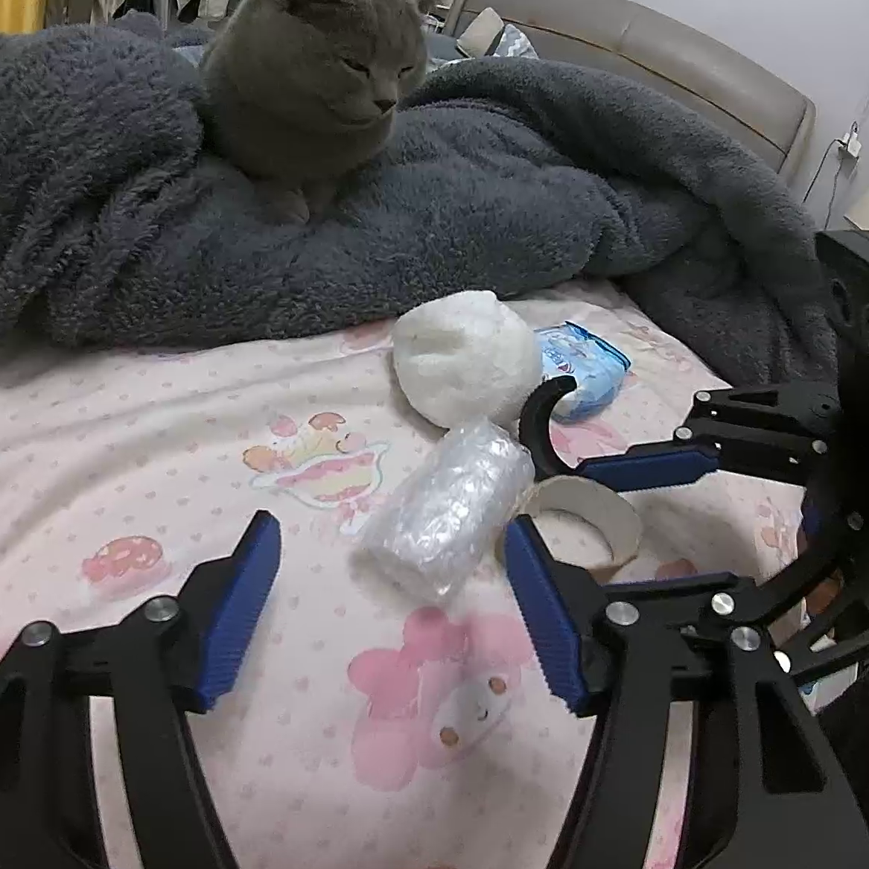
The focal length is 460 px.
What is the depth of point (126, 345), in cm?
18.6
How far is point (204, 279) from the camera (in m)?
0.185
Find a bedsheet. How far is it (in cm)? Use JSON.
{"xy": [392, 736], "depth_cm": 10.6}
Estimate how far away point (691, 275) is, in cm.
32.1
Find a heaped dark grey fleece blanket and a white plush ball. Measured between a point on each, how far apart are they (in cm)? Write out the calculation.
Heaped dark grey fleece blanket: pixel (41, 184), depth: about 12.1 cm
White plush ball: pixel (467, 356), depth: about 18.5 cm
Difference in the image plane: about 17.6 cm
Depth difference = 18.5 - 12.1 = 6.4 cm
Total distance = sqrt(difference in the image plane^2 + depth difference^2) = sqrt(17.6^2 + 6.4^2) = 18.7 cm
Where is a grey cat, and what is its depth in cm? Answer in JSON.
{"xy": [310, 70], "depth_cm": 16.9}
